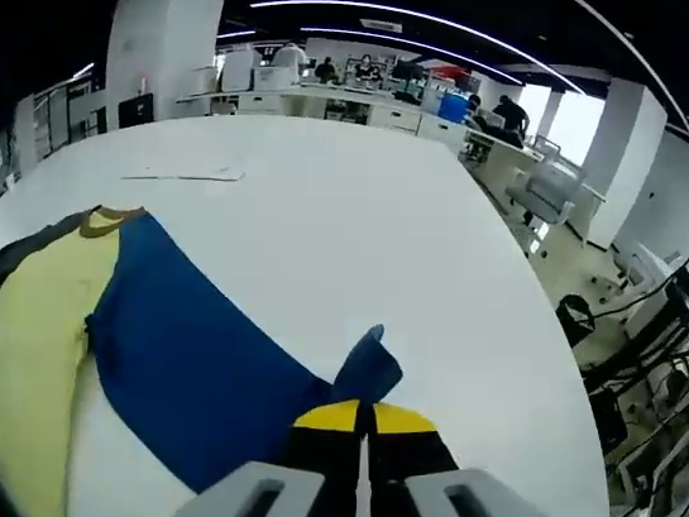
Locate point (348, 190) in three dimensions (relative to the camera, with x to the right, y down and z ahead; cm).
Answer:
(0.5, -10.2, 39.1)

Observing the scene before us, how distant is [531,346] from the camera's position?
0.199 m

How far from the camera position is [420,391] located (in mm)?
163

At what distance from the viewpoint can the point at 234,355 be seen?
165 millimetres

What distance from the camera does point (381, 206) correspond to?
0.365 meters

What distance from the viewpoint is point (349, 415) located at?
0.085 meters

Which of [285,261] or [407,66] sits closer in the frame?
[285,261]

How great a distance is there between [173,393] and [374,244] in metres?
0.239

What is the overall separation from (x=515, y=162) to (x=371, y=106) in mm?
1643

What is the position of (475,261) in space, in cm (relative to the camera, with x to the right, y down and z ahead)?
(15.8, 0.1, 29.5)

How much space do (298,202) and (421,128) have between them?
1998 mm

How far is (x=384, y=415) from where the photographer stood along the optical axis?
0.086 m

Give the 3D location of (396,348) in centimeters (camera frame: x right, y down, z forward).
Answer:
(3.9, 6.7, 19.0)

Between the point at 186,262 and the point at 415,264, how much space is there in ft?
0.758

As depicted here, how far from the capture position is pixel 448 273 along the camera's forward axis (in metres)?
0.269

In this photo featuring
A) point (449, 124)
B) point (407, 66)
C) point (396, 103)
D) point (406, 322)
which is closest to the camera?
point (406, 322)

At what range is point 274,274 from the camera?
0.772 ft

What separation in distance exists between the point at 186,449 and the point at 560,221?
96.90 inches

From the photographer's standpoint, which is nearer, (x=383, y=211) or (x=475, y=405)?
(x=475, y=405)

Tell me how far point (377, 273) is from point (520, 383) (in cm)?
16.7

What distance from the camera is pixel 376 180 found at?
0.442 m

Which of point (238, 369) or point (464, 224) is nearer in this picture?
point (238, 369)

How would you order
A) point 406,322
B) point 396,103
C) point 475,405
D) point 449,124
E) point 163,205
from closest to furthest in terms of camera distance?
point 475,405, point 406,322, point 163,205, point 449,124, point 396,103
